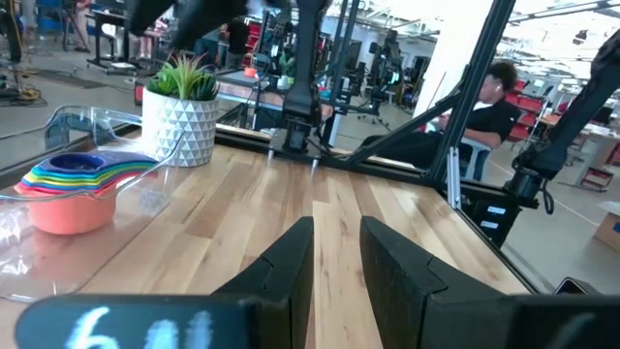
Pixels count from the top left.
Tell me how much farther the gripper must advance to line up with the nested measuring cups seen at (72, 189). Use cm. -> 20.2
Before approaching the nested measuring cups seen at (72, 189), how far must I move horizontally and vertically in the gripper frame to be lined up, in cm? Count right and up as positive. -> (-26.1, -6.7)
